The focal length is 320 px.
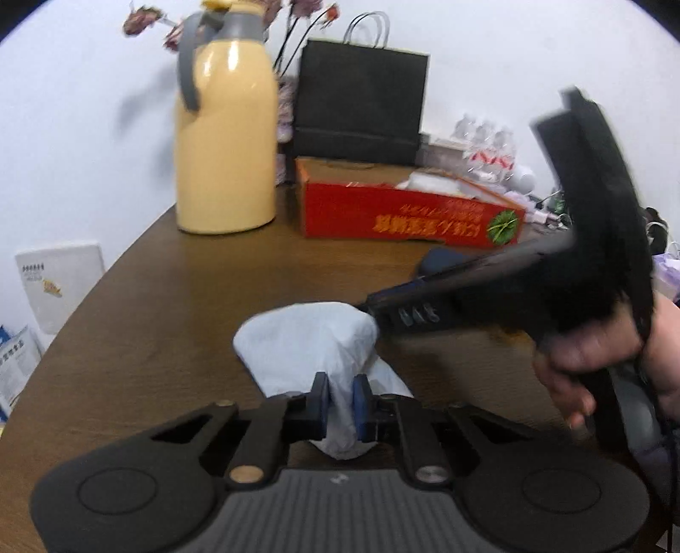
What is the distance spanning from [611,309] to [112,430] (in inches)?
9.90

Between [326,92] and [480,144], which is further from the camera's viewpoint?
[480,144]

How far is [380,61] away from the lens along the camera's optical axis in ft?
1.56

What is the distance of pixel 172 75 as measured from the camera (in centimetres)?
49.0

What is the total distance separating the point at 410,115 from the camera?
53.8 cm

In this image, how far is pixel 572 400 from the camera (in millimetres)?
121

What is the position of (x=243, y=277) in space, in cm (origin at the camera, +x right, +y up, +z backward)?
(-9.0, 2.7, -27.8)

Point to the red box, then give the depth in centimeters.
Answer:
(408, 217), 37.2 centimeters

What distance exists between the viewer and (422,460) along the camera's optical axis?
65mm

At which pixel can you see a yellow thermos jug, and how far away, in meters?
(225, 128), 0.296 meters

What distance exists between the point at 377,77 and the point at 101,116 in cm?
65.6

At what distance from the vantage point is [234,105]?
0.28 metres

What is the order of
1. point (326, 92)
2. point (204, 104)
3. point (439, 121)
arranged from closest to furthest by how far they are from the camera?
1. point (204, 104)
2. point (326, 92)
3. point (439, 121)

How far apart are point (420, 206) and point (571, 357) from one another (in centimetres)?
29.2

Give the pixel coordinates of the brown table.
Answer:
(179,306)

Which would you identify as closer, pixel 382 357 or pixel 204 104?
pixel 382 357

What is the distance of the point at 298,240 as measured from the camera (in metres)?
0.36

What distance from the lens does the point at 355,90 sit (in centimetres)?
50.7

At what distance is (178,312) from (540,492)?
9.74 inches

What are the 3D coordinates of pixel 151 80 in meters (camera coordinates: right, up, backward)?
(-0.436, 0.520, -0.483)
